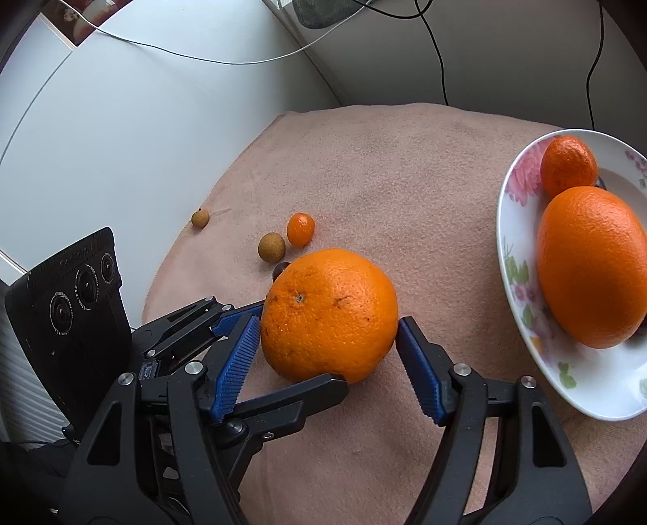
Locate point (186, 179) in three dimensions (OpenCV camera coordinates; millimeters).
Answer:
(-223, -121, 344)

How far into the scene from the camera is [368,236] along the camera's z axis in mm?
185

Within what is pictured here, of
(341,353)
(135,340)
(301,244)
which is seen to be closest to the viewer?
(341,353)

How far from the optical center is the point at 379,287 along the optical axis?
10.8 centimetres

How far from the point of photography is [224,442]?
66 millimetres

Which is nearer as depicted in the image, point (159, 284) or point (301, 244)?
point (301, 244)

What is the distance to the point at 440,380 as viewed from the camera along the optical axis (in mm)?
70

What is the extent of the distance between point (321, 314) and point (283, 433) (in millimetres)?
52

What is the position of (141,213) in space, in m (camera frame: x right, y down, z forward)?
(-0.284, -0.065, 0.306)

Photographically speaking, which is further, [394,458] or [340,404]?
[340,404]

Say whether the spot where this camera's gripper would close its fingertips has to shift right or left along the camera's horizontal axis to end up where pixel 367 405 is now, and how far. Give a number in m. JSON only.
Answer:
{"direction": "right", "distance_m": 0.023}

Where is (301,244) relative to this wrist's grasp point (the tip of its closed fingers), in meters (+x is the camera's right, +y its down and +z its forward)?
(-0.021, -0.045, 0.084)

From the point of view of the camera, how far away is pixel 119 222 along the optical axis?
281mm

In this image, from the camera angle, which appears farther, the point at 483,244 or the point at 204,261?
the point at 204,261

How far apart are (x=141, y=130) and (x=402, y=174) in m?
0.361

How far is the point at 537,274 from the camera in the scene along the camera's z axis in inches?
3.62

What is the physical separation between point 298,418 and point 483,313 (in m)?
0.111

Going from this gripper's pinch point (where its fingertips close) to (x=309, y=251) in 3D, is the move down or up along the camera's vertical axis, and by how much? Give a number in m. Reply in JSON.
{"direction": "up", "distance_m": 0.039}

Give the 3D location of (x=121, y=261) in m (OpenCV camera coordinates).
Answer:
(-0.323, 0.010, 0.298)

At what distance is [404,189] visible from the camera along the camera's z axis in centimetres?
18.9

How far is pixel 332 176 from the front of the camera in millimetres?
242

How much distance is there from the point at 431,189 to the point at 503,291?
0.095m

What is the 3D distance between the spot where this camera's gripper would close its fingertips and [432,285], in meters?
0.068

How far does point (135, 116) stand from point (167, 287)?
0.268 meters

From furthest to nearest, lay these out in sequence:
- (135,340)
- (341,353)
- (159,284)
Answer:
1. (159,284)
2. (135,340)
3. (341,353)

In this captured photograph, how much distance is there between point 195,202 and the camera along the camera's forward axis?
368mm

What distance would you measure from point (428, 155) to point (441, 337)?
0.492ft
